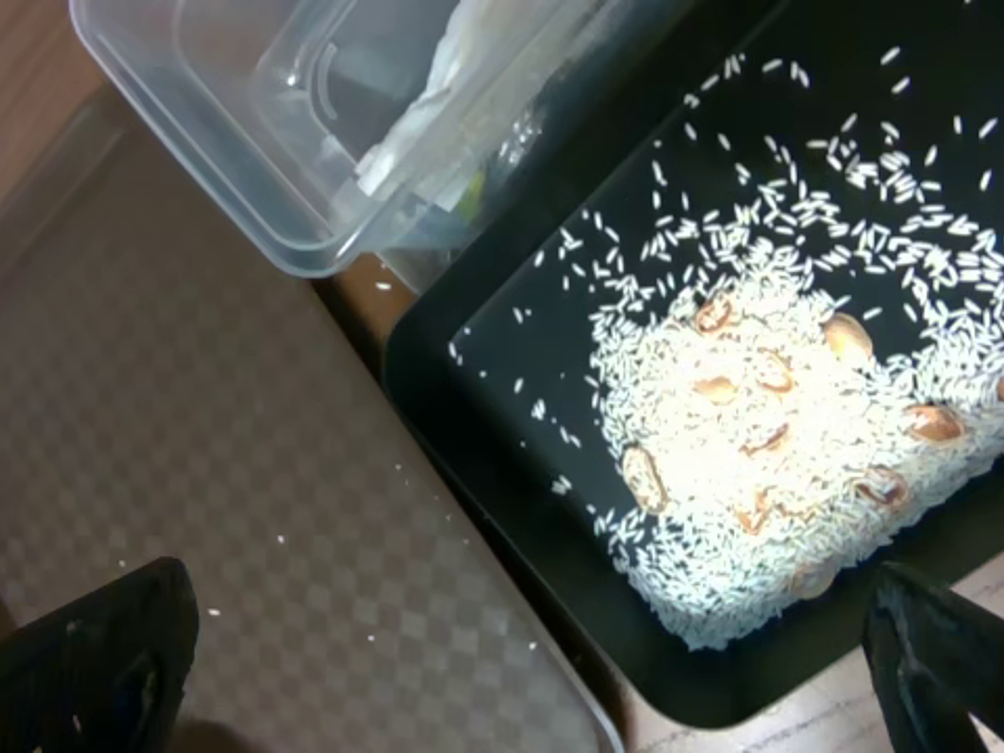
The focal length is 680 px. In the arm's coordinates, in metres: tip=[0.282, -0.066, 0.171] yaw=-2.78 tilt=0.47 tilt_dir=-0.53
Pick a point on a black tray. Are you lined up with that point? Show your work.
Black tray: pixel (705, 687)
Spot straight below the gripper: (660, 433)
Gap right in the image ~ 0.021 m
Gap up in the image ~ -0.095 m
Image right, in the arm's axes = (cos(yaw), sin(yaw)) = (cos(-2.78), sin(-2.78)) = (-0.935, -0.354)
Image up, in the arm's axes = (-sin(yaw), cos(yaw)) = (0.354, -0.935)
Move = gap right * image right + gap up * image up = 0.021 * (-0.935, -0.354) + (-0.095) * (0.354, -0.935) = (-0.053, 0.081) m
Target = tip + move = (0.282, -0.066) + (-0.053, 0.081) = (0.229, 0.015) m
Distance to move = sqrt((-0.053)**2 + 0.081**2) = 0.097 m
Lined up (within 0.02 m)? 0.097 >= 0.02, so no
